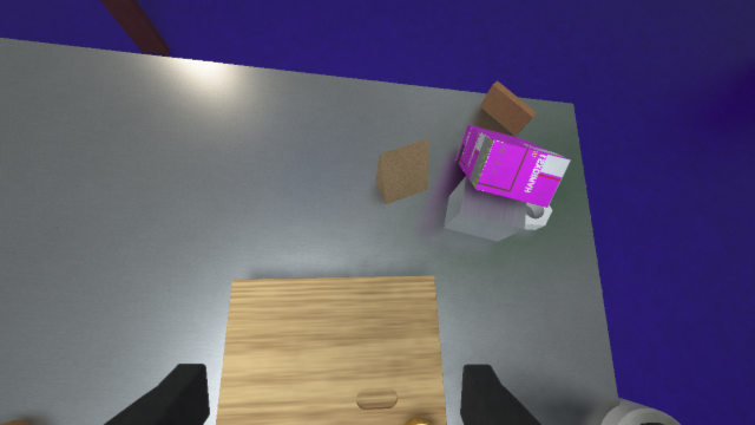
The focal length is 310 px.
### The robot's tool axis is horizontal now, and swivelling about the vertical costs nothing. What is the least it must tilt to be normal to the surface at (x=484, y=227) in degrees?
0 degrees

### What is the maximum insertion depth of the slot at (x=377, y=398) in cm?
0.5 cm

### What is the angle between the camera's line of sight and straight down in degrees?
18 degrees

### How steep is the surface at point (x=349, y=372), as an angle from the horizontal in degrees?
0 degrees

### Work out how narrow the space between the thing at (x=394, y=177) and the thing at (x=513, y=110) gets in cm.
12.9 cm

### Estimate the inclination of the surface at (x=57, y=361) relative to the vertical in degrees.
90 degrees

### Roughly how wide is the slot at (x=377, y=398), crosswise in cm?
1.6 cm

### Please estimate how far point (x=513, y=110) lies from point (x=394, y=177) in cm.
17.7 cm

